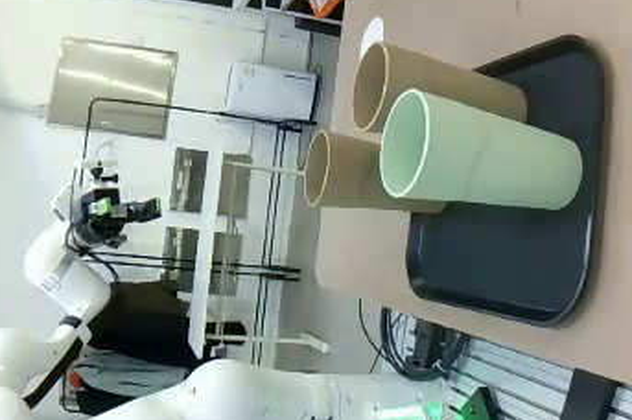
Prompt: Which side edge of the frame is the mint cup at <446, 150> farthest from: left or right?
Response: Left.

Prompt: If one sentence says the black rounded-square tray at <483, 258> is not left of centre and another says the black rounded-square tray at <483, 258> is not right of centre, which sentence is correct, the first or the second?
Response: The first.

Prompt: Suppose the photo is turned upside down. Does the mint cup at <446, 150> end up nearer the bottom than the tan cup at <389, 70>?
Response: No.

Prompt: Ranking the objects by how close they appear to the image's bottom edge, closest first, does the mint cup at <446, 150> rank above the tan cup at <389, 70>?
Response: Yes.

